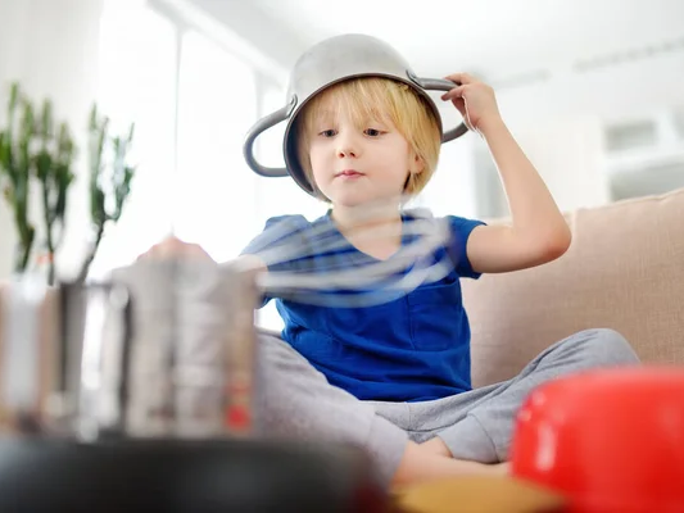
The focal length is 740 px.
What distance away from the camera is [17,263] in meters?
1.60

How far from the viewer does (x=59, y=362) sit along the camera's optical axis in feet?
1.31

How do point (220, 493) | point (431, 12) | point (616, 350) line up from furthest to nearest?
point (431, 12) → point (616, 350) → point (220, 493)

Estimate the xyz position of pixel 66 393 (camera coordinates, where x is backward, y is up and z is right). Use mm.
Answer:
(-398, -74, -149)

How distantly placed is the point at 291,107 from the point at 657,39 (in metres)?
3.50

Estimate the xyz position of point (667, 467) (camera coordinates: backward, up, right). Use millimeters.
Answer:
(-382, -109, 168)

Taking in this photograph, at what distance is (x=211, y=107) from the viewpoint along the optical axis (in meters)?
3.14

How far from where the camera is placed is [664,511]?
1.25 feet

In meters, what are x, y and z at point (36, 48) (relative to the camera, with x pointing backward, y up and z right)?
(-2.13, 0.60, -0.88)

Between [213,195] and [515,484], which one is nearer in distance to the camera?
[515,484]

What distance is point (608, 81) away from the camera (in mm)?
4103

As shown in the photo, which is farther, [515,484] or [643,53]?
[643,53]

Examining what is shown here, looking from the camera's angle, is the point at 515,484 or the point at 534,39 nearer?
the point at 515,484

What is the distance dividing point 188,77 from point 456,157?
1.93 metres

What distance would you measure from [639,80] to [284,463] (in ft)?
13.6

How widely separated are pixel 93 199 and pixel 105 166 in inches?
5.4

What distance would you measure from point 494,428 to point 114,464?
0.46 metres

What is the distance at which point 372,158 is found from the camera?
984mm

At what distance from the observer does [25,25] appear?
210cm

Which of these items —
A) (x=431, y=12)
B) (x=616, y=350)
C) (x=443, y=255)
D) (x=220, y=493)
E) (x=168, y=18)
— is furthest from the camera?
(x=431, y=12)

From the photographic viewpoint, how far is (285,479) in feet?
1.12

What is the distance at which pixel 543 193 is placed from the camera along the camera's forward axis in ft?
3.07

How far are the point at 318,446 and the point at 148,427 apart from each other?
96 mm
